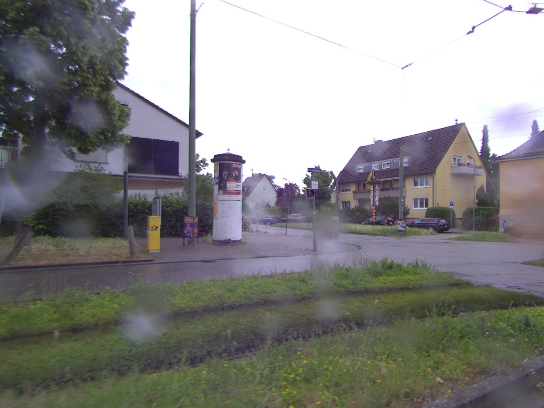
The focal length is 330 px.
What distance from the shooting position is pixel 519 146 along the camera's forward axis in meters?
31.5

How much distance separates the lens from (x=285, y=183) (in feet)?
189

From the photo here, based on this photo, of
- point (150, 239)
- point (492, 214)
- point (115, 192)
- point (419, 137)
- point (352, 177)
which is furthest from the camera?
point (352, 177)

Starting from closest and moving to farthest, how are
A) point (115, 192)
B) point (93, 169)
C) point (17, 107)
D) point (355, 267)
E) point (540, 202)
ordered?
point (355, 267)
point (17, 107)
point (93, 169)
point (115, 192)
point (540, 202)

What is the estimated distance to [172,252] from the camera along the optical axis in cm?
1222

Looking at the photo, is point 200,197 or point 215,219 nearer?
point 215,219

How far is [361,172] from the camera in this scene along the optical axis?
173 ft

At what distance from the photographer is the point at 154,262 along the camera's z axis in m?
12.4

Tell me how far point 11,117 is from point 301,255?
12293 millimetres

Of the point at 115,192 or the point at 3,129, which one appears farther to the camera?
the point at 115,192

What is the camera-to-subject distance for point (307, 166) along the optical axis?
1477cm

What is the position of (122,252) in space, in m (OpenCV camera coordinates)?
(-5.17, 1.60, 11.61)

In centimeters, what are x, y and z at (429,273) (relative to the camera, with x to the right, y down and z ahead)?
(349, 148, 740)

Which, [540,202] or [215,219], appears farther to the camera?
[540,202]

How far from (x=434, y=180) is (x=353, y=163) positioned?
1702 centimetres

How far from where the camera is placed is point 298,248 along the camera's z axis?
14869mm

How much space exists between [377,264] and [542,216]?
2623 centimetres

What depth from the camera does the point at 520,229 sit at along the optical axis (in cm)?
2691

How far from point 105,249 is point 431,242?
15256mm

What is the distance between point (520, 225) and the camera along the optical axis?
88.3 ft

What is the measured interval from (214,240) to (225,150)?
13.6 feet

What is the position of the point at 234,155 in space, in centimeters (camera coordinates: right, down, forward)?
(-176, -216, 1566)

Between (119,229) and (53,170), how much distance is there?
5.78 metres
